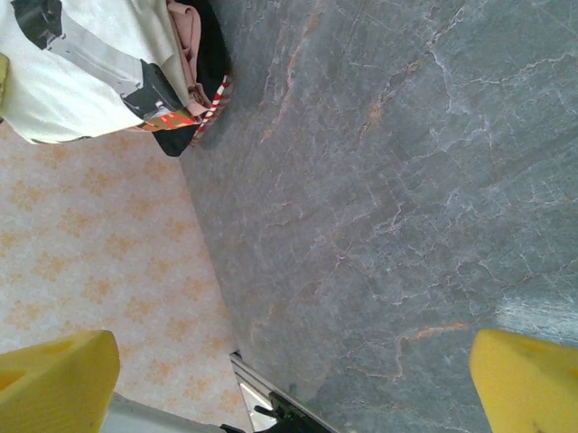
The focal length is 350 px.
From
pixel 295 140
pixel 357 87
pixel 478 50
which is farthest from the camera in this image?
pixel 295 140

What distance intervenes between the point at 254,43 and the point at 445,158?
24.8 cm

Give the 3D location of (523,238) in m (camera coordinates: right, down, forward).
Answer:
(0.132, 0.014, 0.200)

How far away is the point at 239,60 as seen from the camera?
16.05 inches

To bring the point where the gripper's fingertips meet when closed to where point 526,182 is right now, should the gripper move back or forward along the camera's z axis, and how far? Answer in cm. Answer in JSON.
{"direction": "forward", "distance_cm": 9.6}

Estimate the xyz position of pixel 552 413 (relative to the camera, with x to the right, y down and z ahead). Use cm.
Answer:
(4.9, 3.8, 6.6)

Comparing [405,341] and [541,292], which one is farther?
[405,341]

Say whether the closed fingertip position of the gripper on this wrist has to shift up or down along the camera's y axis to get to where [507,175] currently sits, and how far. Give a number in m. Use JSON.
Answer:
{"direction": "up", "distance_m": 0.057}

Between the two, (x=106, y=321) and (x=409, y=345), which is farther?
(x=106, y=321)

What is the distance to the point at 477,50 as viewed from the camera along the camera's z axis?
0.192 m

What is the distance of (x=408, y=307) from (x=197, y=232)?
2.040 feet

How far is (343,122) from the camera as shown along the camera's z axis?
29.4cm

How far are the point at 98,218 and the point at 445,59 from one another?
72.2cm

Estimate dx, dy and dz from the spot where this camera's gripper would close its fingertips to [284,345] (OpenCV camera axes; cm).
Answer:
(-1.4, 16.9, 44.9)

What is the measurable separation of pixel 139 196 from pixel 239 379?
47.7 centimetres

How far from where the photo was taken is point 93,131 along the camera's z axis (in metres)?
0.422

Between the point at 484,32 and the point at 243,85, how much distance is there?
11.23 inches

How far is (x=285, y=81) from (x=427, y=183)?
0.589 feet

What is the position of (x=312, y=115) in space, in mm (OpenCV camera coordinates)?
(19, -91, 325)

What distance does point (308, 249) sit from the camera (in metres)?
0.400

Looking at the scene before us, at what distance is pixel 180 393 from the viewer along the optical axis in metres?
0.773

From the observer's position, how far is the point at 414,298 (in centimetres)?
28.4

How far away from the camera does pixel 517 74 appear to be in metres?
0.179

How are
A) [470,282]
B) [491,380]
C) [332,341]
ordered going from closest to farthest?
[491,380] → [470,282] → [332,341]

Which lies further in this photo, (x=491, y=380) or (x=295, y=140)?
(x=295, y=140)

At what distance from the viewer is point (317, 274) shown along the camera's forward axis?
0.398m

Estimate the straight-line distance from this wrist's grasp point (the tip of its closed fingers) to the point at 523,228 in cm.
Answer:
16.9
